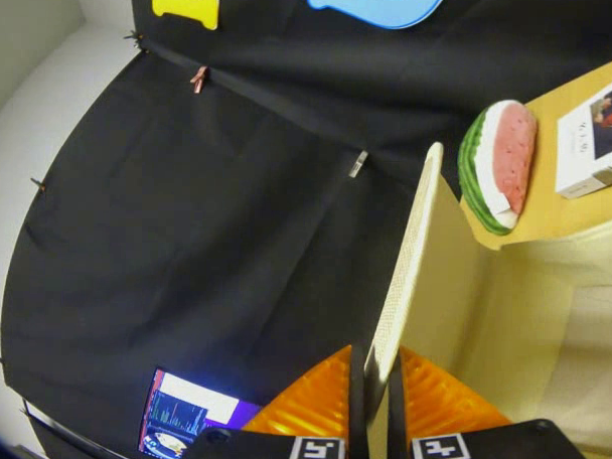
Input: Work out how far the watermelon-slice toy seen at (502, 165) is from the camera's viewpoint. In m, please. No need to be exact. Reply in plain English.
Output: In this image, the depth of the watermelon-slice toy seen at (502, 165) is roughly 0.49 metres.
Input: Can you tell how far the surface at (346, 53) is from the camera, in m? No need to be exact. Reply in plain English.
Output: The distance between the lens and the surface at (346, 53) is 0.81 metres.
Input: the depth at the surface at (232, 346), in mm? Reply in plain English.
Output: Relative to the camera, the surface at (232, 346) sits at a depth of 1016 millimetres.
